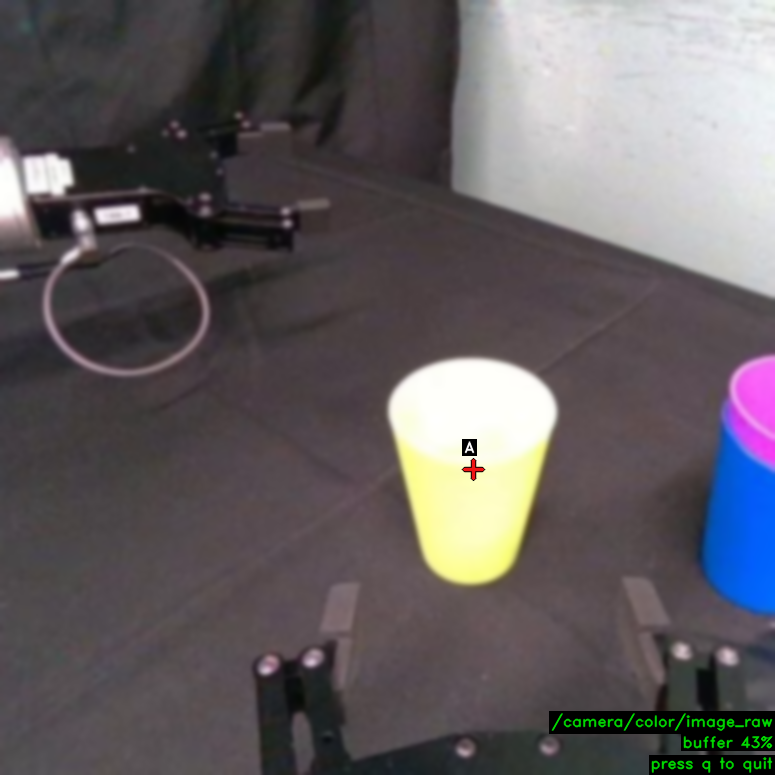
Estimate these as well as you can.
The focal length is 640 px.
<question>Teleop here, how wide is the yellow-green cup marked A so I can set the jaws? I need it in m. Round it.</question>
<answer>0.06</answer>
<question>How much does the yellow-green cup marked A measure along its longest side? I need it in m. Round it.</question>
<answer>0.09</answer>
